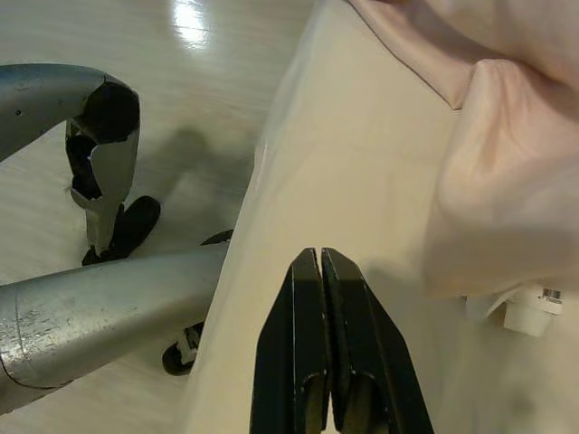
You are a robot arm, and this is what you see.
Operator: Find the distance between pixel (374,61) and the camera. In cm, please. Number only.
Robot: 27.2
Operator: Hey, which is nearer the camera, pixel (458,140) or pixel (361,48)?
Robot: pixel (458,140)
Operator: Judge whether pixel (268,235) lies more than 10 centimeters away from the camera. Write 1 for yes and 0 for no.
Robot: 1
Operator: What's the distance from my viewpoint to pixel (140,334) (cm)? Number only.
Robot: 32.5
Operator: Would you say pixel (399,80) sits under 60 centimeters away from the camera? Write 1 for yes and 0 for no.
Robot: 1
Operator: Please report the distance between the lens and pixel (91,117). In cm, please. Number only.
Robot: 49.3
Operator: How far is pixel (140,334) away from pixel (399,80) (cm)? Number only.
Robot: 29.8
